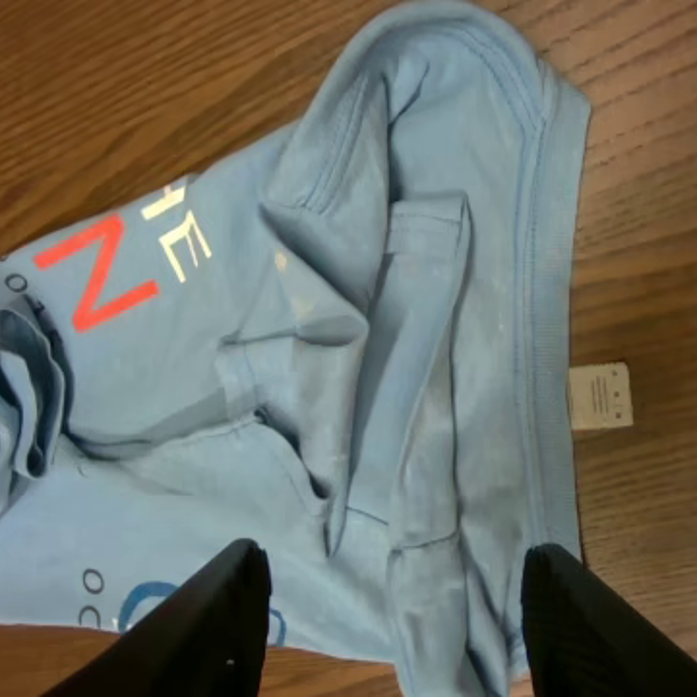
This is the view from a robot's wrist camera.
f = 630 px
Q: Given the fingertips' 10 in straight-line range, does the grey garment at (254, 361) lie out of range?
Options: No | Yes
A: No
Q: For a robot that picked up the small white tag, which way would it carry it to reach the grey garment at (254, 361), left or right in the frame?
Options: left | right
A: left
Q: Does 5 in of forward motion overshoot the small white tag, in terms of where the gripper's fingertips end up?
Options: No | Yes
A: No
